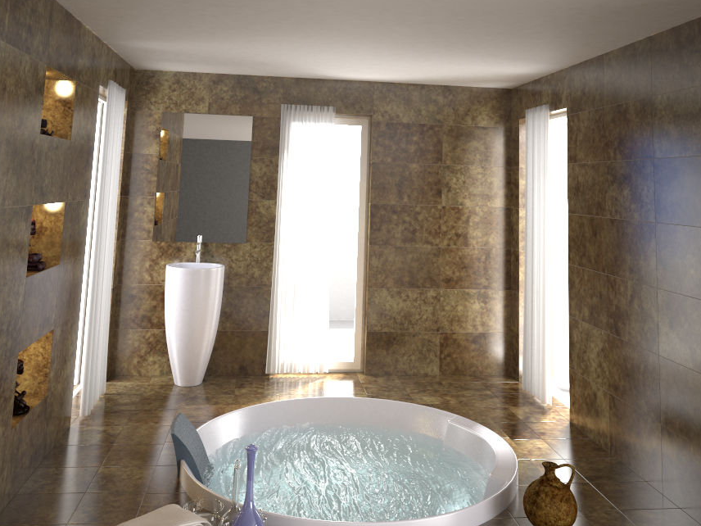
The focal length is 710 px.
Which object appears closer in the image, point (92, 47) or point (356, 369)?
point (92, 47)

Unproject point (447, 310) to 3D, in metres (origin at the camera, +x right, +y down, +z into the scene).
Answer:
(0.84, 0.39, 6.40)

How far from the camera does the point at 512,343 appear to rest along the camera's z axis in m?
6.47

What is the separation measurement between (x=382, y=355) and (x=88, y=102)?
10.7ft

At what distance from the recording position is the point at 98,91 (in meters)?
4.69

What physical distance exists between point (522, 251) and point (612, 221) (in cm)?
170

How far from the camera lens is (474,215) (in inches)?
250

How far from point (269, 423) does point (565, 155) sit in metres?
3.24

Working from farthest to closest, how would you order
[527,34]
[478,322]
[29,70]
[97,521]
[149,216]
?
[478,322] > [149,216] > [527,34] > [97,521] > [29,70]

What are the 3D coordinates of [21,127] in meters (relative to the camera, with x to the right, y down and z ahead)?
(-1.55, -0.63, 3.31)

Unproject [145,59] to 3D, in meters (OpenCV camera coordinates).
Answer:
(-1.61, -1.55, 5.34)

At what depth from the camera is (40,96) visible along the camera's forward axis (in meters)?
3.52

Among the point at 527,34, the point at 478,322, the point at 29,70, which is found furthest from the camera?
the point at 478,322

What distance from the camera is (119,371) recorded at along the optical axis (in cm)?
613

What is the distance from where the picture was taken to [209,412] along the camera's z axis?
4.88 metres

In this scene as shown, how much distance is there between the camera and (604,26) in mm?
3728

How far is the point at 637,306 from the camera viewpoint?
14.1 ft

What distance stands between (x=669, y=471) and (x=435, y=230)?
109 inches

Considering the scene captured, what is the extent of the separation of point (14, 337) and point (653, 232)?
3389 mm

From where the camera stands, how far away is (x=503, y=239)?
21.0 feet

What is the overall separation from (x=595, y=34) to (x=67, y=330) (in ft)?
12.0

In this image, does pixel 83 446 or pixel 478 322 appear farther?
pixel 478 322

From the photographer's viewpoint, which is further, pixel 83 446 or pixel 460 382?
pixel 460 382
